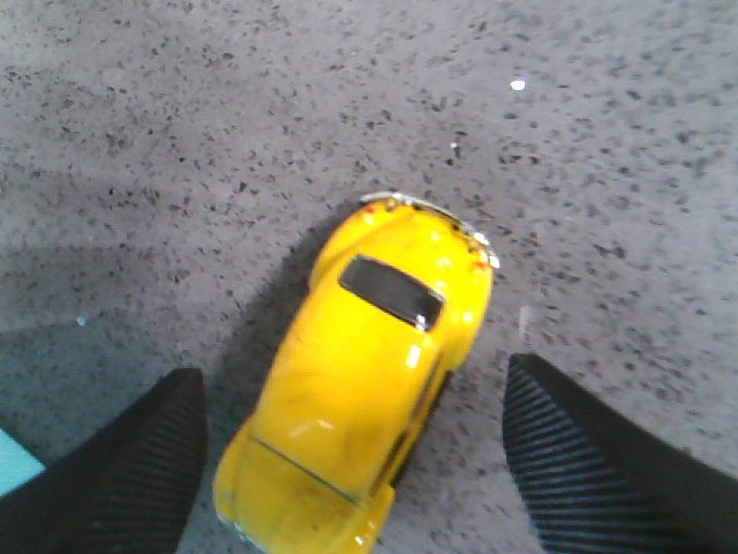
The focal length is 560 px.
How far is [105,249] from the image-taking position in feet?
0.667

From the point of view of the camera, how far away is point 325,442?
138 mm

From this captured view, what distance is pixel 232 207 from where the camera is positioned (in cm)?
19.3

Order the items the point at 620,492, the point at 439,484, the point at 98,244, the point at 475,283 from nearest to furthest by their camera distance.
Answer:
the point at 620,492, the point at 475,283, the point at 439,484, the point at 98,244

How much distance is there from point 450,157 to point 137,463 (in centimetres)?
12.6

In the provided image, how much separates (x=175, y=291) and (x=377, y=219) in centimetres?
8.3

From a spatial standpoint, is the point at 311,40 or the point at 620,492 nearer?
the point at 620,492

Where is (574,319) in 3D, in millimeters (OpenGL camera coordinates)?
(62, -20, -171)

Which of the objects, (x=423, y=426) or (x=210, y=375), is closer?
(x=423, y=426)

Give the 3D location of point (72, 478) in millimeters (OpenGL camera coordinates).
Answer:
(-39, -30, -75)

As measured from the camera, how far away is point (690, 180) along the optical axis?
163mm

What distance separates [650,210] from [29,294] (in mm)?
214

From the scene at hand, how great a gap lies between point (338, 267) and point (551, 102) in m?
0.082

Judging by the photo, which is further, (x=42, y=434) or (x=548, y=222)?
(x=42, y=434)

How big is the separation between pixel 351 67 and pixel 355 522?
13.3cm

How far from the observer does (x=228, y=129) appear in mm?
192

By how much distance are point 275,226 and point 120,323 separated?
2.66 inches

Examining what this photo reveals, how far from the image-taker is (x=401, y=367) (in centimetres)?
13.8

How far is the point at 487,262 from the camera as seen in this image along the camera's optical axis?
0.159 metres

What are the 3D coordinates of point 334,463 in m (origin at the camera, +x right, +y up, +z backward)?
(-0.008, -0.052, -0.139)

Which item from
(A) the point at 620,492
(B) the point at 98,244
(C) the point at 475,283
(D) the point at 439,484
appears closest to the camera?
(A) the point at 620,492

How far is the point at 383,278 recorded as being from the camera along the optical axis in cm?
14.4

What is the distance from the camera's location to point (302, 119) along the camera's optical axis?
187 millimetres
